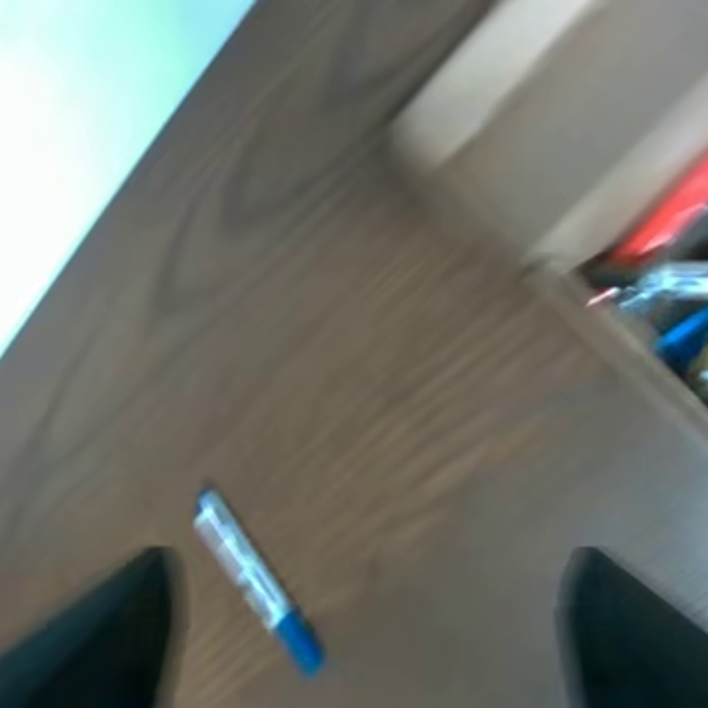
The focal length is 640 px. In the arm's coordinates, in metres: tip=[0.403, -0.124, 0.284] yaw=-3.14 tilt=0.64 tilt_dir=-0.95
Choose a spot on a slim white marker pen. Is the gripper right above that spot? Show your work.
Slim white marker pen: at (256, 581)
Spot straight below the gripper: (567, 443)
Error right in the picture ≈ -0.201 m
Error up in the picture ≈ -0.101 m
Picture right, in the arm's axes = (cos(yaw), sin(yaw)) = (cos(-3.14), sin(-3.14)) = (-1.000, -0.002)
Picture up, in the arm's axes = (-sin(yaw), cos(yaw)) = (0.002, -1.000)
Move = error right * picture right + error up * picture up = -0.201 * (-1.000, -0.002) + (-0.101) * (0.002, -1.000) = (0.201, 0.101) m
New position = tip + move = (0.403, -0.124) + (0.201, 0.101) = (0.604, -0.023) m
Length of the move = sqrt(0.201^2 + 0.101^2) = 0.225 m
Lined up (within 0.02 m)? 0.225 >= 0.02, so no
